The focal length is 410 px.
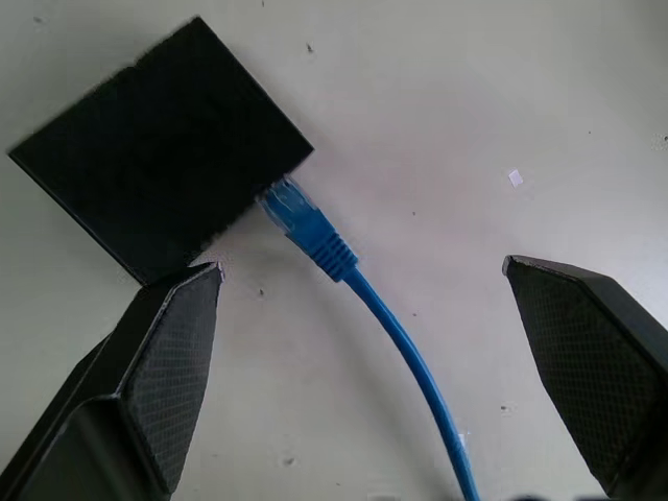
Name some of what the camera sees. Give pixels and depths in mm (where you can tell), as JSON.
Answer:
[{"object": "cable", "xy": [410, 353]}, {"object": "box", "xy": [157, 146], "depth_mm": 101}]

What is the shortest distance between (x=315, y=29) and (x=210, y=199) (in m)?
0.07

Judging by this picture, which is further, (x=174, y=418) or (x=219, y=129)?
(x=219, y=129)

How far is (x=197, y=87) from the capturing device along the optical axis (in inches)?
4.13

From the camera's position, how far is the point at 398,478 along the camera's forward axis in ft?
0.43

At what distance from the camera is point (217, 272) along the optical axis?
0.340 feet

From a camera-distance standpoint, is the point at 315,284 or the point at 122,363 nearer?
the point at 122,363

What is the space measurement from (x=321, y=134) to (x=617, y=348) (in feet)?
0.32

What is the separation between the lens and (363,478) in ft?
0.42

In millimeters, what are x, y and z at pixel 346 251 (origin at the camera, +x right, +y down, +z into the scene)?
(5, 0, 120)

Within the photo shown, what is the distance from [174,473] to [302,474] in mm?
62

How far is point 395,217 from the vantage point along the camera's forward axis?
5.35 inches

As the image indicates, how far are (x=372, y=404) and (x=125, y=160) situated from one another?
0.10m

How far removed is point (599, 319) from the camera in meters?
0.07

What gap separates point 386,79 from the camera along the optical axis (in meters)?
0.14

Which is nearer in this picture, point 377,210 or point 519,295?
point 519,295

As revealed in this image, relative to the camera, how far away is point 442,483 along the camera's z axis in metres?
0.13

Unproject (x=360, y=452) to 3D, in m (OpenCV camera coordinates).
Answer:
(0.010, 0.063, 0.128)
